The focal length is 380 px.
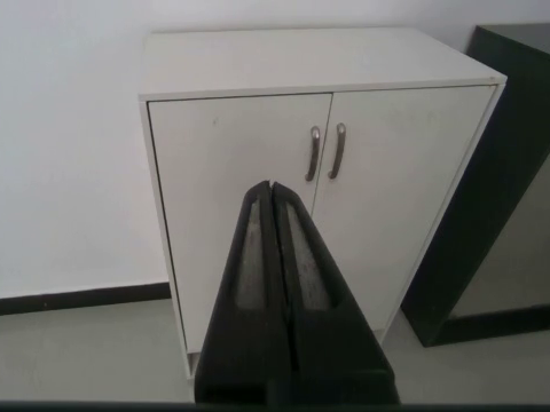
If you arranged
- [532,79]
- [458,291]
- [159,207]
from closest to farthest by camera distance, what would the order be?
[159,207], [532,79], [458,291]

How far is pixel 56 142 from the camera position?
71.5 cm

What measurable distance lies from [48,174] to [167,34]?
0.39 meters

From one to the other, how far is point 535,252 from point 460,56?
50.3 cm

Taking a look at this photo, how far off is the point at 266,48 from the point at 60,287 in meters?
0.82

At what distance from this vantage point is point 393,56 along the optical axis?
1.904ft

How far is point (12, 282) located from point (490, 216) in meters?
1.13

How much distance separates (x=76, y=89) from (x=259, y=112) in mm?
408

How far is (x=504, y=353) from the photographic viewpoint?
3.552 ft

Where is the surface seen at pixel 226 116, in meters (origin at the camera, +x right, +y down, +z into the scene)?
(-0.061, -0.112, 0.465)

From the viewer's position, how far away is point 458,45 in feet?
2.60

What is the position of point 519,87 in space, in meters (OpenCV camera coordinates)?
(0.421, -0.205, 0.690)

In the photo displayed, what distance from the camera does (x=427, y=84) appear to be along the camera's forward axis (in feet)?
1.68

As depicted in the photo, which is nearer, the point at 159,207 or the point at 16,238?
the point at 159,207

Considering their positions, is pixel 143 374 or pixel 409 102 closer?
pixel 409 102

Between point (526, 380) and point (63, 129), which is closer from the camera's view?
point (63, 129)

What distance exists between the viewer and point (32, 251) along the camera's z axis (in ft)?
2.85

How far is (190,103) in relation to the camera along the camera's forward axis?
1.444 feet

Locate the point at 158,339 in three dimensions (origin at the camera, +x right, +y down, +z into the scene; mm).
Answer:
(-313, 359, 983)

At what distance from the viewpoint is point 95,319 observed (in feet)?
3.28

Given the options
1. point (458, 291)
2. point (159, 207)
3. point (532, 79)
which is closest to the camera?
point (159, 207)

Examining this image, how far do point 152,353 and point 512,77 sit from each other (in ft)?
3.25

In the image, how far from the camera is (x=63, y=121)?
0.69m
